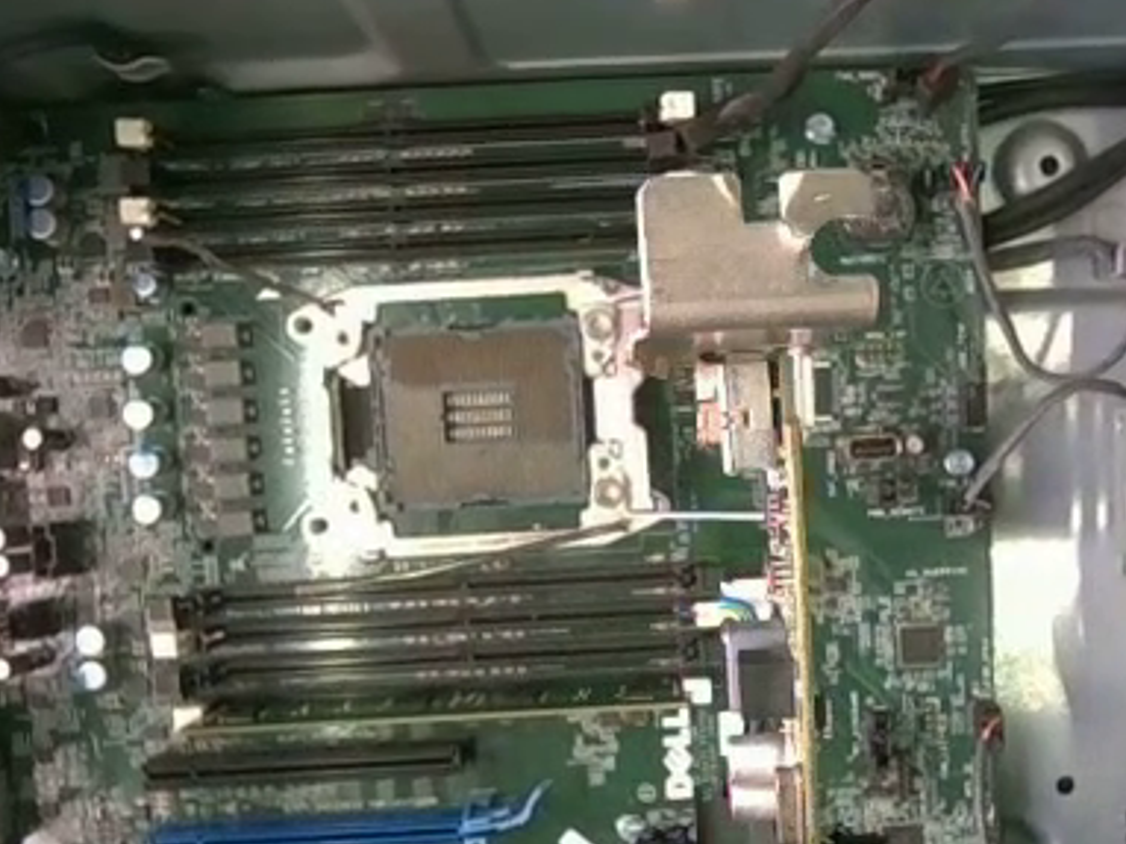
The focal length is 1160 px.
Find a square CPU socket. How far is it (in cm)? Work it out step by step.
Pixel: (483, 404)
Endpoints: (381, 419), (584, 410)
Size in pixels = √((584 - 381)² + (419 - 410)²) = 203 px
Physical size ≈ 5.6 cm
Depth = focal length × physical size / size in pixels = 1160 × 5.6 / 203 = 32.0 cm
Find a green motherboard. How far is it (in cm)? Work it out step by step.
Pixel: (360, 666)
Endpoints: (14, 614), (987, 532)
Size in pixels = √((987 - 14)² + (614 - 532)²) = 976 px
Physical size ≈ 27.3 cm
Depth = focal length × physical size / size in pixels = 1160 × 27.3 / 976 = 32.4 cm
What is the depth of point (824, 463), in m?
0.328
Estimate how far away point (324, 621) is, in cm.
32.5
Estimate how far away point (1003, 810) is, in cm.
35.4
